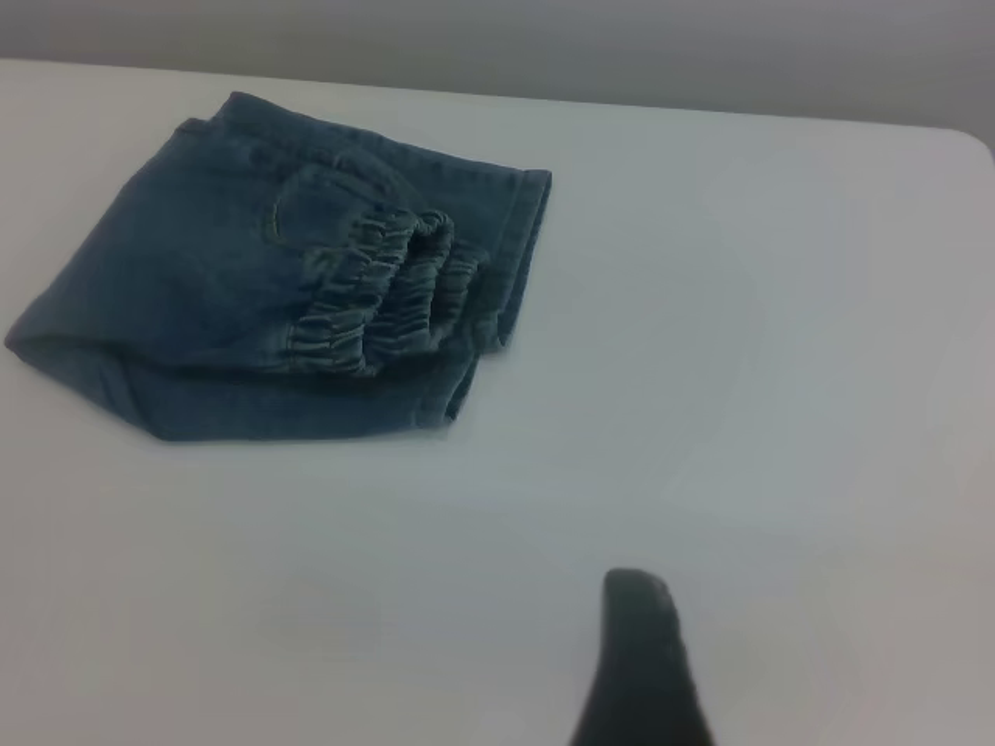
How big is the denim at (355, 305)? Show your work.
Physical span ≈ 27.0 cm
Endpoints: (89, 236), (506, 344)
Span in pixels = √((506 − 89)² + (344 − 236)²) = 431 px
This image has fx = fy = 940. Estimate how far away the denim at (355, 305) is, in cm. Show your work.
Distance = focal length × physical span ÷ span in pixels = 940 × 27.0 ÷ 431 = 58.9 cm
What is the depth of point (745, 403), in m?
0.561
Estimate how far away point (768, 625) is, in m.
0.472
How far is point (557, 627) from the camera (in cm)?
47.2
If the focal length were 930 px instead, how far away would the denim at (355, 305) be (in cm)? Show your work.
Distance = focal length × physical span ÷ span in pixels = 930 × 27.0 ÷ 431 = 58.3 cm
